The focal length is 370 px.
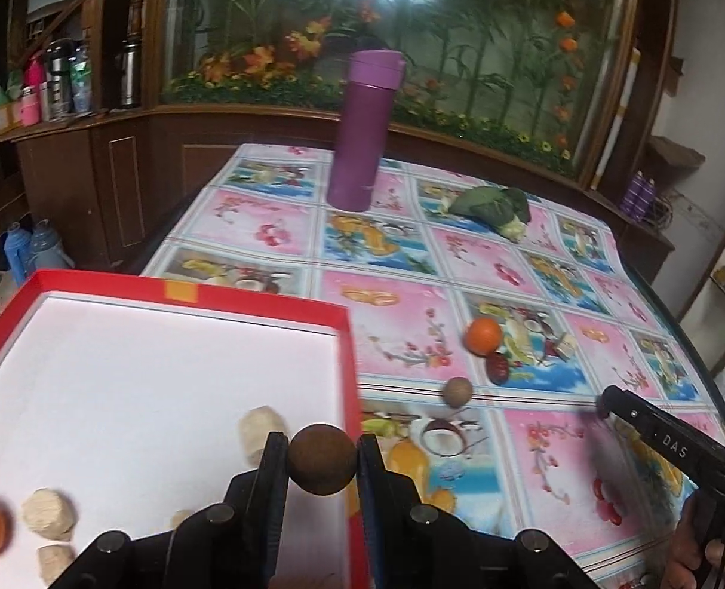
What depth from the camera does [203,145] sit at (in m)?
1.232

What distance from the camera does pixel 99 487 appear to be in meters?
0.138

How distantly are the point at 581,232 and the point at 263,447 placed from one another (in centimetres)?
72.3

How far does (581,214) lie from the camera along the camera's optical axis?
0.680m

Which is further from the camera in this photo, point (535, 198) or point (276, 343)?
point (535, 198)

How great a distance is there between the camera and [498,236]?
55.5cm

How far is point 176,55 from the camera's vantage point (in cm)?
107.3

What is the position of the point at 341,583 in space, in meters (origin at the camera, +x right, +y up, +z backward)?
(-0.007, -0.143, -0.142)

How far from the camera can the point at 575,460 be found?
239mm

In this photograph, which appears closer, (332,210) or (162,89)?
(332,210)

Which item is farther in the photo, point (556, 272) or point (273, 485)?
point (556, 272)

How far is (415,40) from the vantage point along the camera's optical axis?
3.761 ft

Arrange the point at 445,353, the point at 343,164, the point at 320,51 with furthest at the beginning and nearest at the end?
the point at 320,51 > the point at 343,164 > the point at 445,353

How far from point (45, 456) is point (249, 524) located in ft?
0.567

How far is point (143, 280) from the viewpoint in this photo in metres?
0.240

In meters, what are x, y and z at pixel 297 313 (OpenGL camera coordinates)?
(-0.048, -0.014, -0.270)

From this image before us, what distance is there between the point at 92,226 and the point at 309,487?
62.92 inches

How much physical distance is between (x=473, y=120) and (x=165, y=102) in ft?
3.927

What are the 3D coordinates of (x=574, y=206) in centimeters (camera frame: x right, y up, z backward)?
(94.0, 41.4, -141.0)

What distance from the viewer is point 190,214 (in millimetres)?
387

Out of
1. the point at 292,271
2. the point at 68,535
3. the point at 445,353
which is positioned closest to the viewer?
the point at 68,535

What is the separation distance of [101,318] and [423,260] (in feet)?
1.102

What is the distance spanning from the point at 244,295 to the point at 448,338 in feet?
0.585
